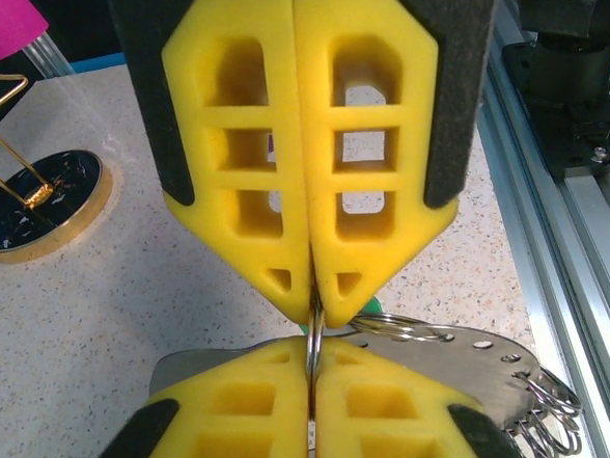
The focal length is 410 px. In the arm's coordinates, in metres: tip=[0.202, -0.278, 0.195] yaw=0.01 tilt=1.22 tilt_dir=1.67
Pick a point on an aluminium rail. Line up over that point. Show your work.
Aluminium rail: at (566, 222)
Where the gripper would land: (312, 359)
Error right in the picture ≈ 0.153 m
Error up in the picture ≈ 0.162 m
Picture right, in the arm's axes = (cos(yaw), sin(yaw)) = (cos(0.01), sin(0.01)) = (1.000, 0.010)
Picture up, in the arm's axes = (-sin(yaw), cos(yaw)) = (-0.010, 1.000)
Move = error right · picture right + error up · picture up = 0.153 · (1.000, 0.010) + 0.162 · (-0.010, 1.000) = (0.151, 0.164) m
Target = tip + move = (0.202, -0.278) + (0.151, 0.164) = (0.353, -0.114) m
Distance to move = √(0.151² + 0.164²) = 0.223 m
Lined up before moving (within 0.02 m)? 0.223 ≥ 0.02, so no
